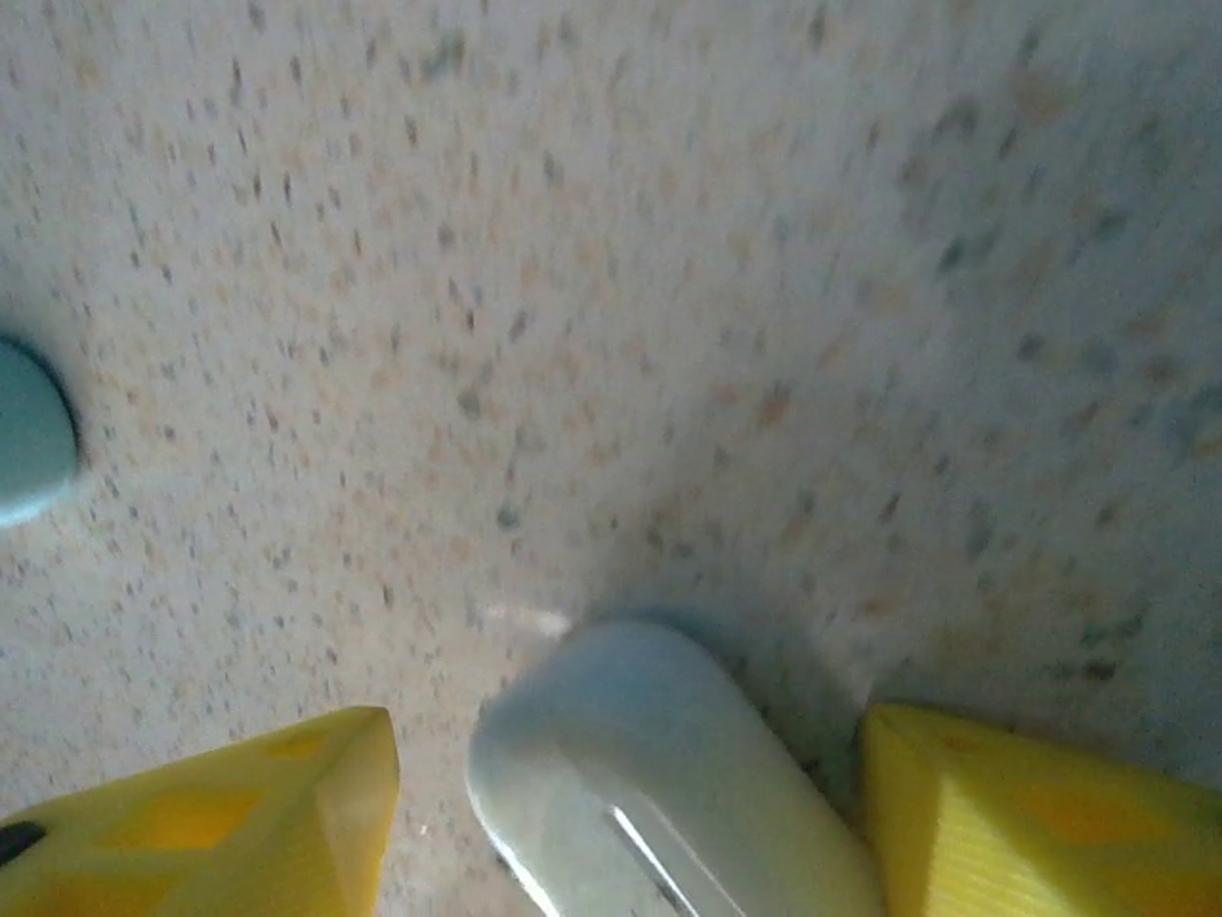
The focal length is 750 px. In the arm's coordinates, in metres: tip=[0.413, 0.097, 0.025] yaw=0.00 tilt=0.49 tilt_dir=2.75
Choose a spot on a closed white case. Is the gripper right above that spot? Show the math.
Closed white case: pixel (650, 784)
Spot straight below the gripper: (633, 733)
Offset right in the picture ≈ 0.003 m
Offset up in the picture ≈ -0.005 m
Picture right, in the arm's axes = (cos(yaw), sin(yaw)) = (cos(0.00), sin(0.00)) = (1.000, 0.000)
Picture up, in the arm's axes = (-sin(yaw), cos(yaw)) = (0.000, 1.000)
Move = offset right × picture right + offset up × picture up = 0.003 × (1.000, 0.000) + (-0.005) × (0.000, 1.000) = (0.003, -0.005) m
Target = tip + move = (0.413, 0.097) + (0.003, -0.005) = (0.416, 0.092) m
Length of the move = √(0.003² + (-0.005)²) = 0.006 m
Lined up (within 0.02 m)? 0.006 < 0.02, so yes
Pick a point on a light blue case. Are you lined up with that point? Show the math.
Light blue case: pixel (29, 430)
Spot straight below the gripper: (633, 733)
Offset right in the picture ≈ -0.132 m
Offset up in the picture ≈ 0.027 m
Picture right, in the arm's axes = (cos(yaw), sin(yaw)) = (cos(0.00), sin(0.00)) = (1.000, 0.000)
Picture up, in the arm's axes = (-sin(yaw), cos(yaw)) = (0.000, 1.000)
Move = offset right × picture right + offset up × picture up = -0.132 × (1.000, 0.000) + 0.027 × (0.000, 1.000) = (-0.132, 0.027) m
Target = tip + move = (0.413, 0.097) + (-0.132, 0.027) = (0.281, 0.124) m
Length of the move = √((-0.132)² + 0.027²) = 0.135 m
Lined up (within 0.02 m)? 0.135 ≥ 0.02, so no
